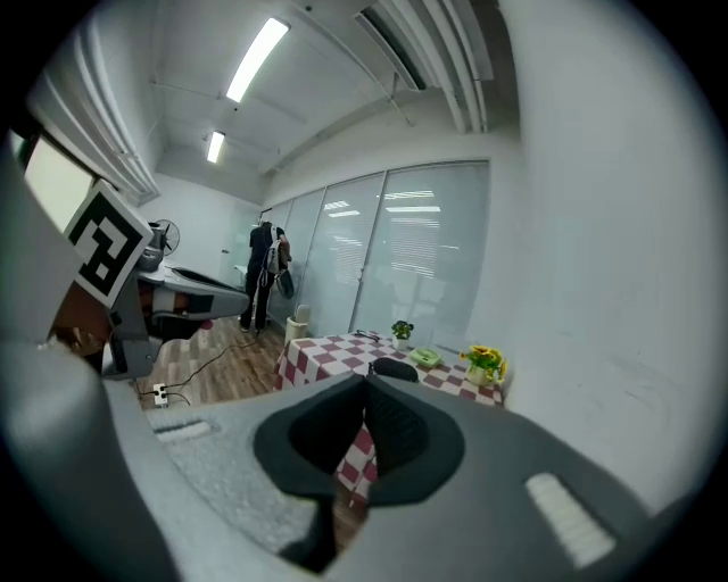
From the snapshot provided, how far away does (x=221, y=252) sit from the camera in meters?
3.578

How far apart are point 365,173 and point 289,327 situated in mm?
2167

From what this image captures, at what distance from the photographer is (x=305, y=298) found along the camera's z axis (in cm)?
239.9

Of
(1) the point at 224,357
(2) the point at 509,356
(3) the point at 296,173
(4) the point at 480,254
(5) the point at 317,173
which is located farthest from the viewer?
(3) the point at 296,173

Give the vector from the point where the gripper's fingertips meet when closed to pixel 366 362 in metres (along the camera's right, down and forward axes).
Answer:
(0.015, 0.229, 0.547)

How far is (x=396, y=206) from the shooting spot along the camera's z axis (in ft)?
5.368

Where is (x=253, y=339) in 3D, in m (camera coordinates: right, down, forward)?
(-1.501, 0.647, 2.029)

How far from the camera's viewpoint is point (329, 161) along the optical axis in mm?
2458

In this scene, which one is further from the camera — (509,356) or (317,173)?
(317,173)

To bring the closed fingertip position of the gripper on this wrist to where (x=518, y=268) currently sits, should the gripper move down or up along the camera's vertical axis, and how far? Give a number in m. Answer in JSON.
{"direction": "up", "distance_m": 0.208}

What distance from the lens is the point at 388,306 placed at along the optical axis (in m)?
1.586

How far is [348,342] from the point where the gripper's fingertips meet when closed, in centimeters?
74.5

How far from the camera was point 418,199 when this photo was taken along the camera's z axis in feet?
4.902

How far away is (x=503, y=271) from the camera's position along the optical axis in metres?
1.010

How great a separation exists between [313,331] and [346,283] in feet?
2.777

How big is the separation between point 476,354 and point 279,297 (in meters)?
3.047

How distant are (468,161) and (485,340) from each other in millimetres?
1528

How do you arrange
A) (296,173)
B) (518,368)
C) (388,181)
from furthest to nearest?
(296,173) > (388,181) > (518,368)

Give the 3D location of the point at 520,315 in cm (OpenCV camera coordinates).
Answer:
(77.3, 12.0, 67.7)

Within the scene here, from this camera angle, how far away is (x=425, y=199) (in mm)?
1444

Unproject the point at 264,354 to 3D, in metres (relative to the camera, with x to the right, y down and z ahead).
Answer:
(-1.161, 0.729, 1.761)

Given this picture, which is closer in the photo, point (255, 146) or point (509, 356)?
point (509, 356)

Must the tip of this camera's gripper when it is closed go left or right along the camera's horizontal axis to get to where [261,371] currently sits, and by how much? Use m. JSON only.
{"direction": "left", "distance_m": 0.998}

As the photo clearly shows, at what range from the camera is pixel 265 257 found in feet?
6.662

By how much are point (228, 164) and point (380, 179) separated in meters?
4.461

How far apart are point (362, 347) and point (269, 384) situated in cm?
110.1

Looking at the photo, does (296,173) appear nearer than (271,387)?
No
